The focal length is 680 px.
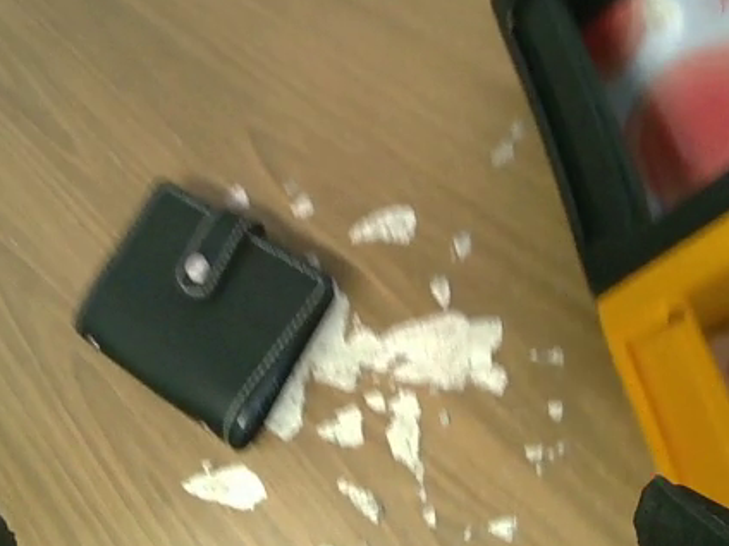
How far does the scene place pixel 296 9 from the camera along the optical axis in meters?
0.321

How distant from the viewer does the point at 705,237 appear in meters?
0.165

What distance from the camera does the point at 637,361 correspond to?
18.8cm

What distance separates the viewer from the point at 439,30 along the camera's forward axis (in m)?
0.288

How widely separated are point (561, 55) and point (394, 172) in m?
0.081

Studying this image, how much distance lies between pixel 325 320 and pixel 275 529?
0.081 m

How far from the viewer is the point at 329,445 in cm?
24.9

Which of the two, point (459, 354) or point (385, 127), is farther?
point (385, 127)

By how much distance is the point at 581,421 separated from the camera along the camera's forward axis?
0.726 ft

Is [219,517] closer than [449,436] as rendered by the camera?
No

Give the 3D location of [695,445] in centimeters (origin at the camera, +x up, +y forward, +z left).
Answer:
(-4.4, 17.4, -8.4)

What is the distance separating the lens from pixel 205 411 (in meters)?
0.248

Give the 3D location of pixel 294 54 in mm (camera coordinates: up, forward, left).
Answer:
(101, 312, 32)

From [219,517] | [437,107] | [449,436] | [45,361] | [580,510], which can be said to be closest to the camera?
[580,510]

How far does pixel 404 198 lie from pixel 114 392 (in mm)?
153

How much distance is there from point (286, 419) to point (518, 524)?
93 millimetres

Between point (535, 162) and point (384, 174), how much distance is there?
0.059 meters

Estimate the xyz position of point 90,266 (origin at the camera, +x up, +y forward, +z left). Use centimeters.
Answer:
(0.3, 31.9, 13.3)

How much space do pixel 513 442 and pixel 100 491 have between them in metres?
0.174

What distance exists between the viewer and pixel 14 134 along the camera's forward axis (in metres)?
0.370

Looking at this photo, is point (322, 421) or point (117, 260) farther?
point (117, 260)

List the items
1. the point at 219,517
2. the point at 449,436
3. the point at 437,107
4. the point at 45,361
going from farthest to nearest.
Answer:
the point at 45,361, the point at 437,107, the point at 219,517, the point at 449,436

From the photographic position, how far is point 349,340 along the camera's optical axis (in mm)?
259
